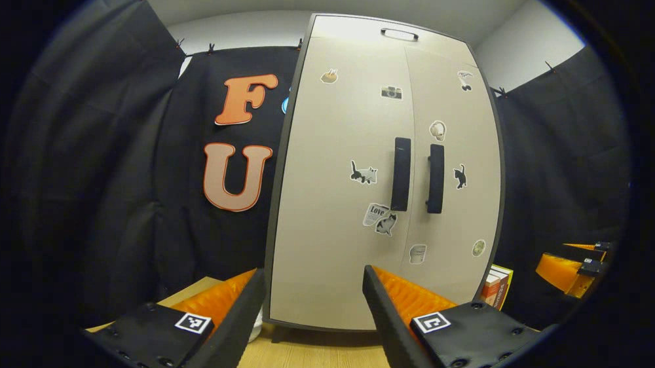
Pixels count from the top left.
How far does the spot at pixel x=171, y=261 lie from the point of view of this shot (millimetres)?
Approximately 737 mm

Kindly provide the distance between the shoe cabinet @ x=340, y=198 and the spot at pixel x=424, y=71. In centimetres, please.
Approximately 40.8 cm

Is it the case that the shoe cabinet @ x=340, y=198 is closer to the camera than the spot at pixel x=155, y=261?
Yes

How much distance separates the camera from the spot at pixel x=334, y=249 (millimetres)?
Approximately 374 mm

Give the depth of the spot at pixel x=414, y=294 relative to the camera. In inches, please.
Approximately 4.0 in

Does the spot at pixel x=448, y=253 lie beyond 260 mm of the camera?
Yes

